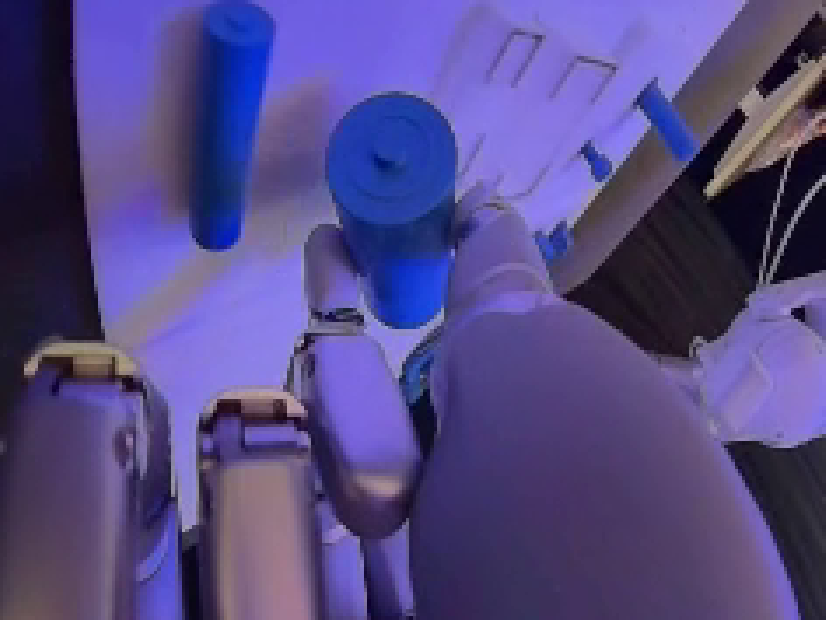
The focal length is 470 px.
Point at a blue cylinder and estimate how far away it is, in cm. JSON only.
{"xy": [236, 33], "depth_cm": 7.5}
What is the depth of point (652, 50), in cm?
23.2
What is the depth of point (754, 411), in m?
0.32
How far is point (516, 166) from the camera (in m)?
0.19
